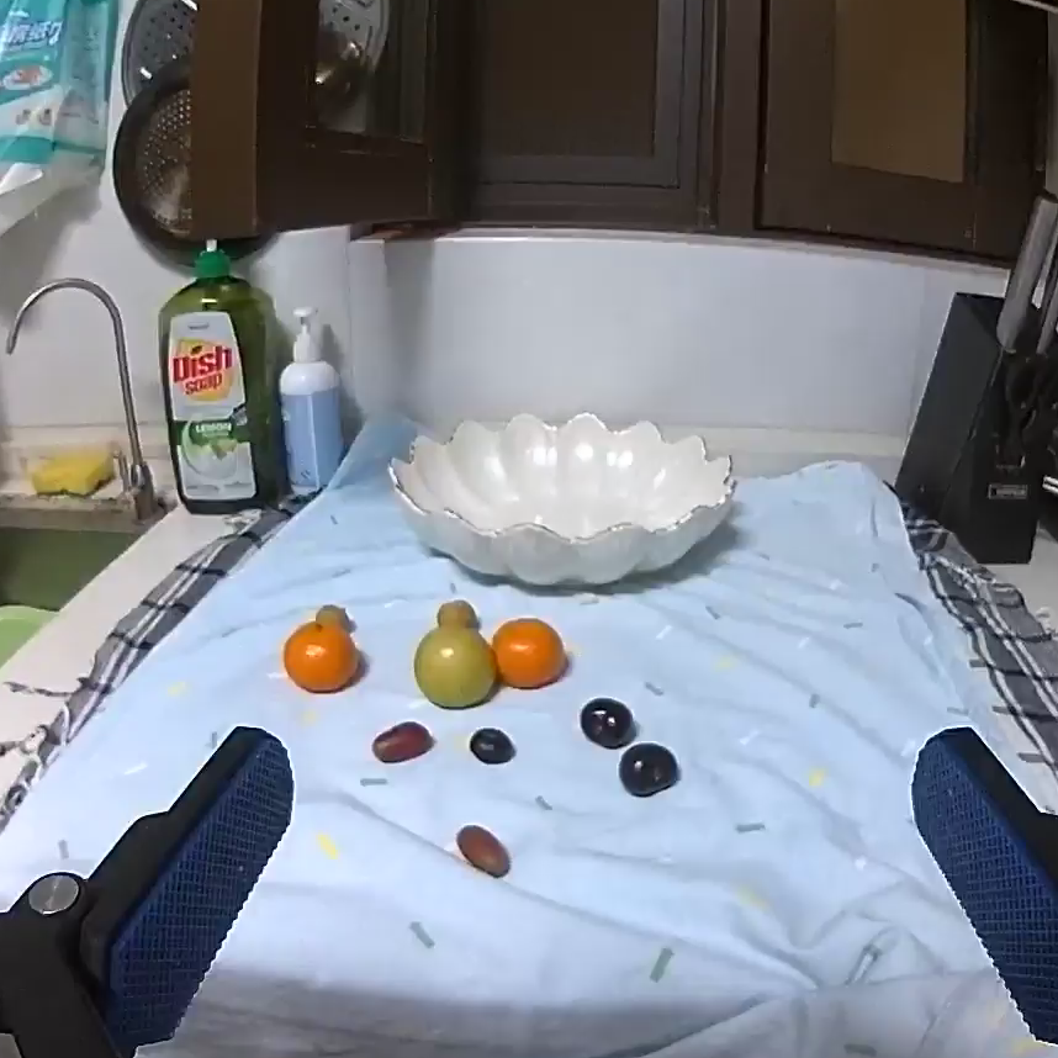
Prompt: In the camera image, is it false that the green-yellow fruit seen at <451, 660> isn't on the knife block seen at <958, 476>'s left?
Response: yes

Prompt: Someone meant to say 'the right one' of the green-yellow fruit seen at <451, 660> and the knife block seen at <958, 476>, as the camera sees them, but said 'the left one' by mistake. Which did they intend, the knife block seen at <958, 476> or the green-yellow fruit seen at <451, 660>?
Response: the knife block

